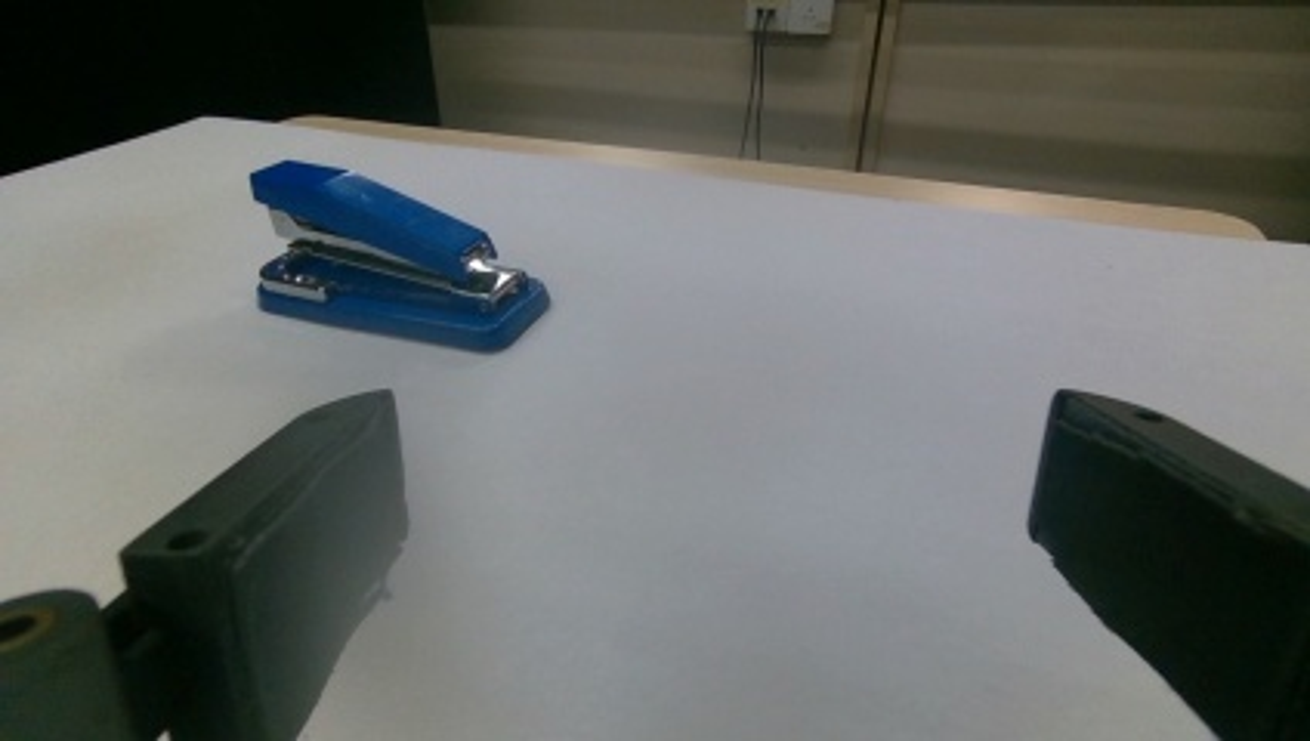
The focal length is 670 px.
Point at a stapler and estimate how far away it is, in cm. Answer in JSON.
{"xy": [387, 270], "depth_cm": 28.5}
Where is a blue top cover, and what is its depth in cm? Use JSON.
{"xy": [329, 196], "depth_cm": 27.7}
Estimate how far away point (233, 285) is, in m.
0.326
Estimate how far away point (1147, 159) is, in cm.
128.8
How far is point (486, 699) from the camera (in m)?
0.154
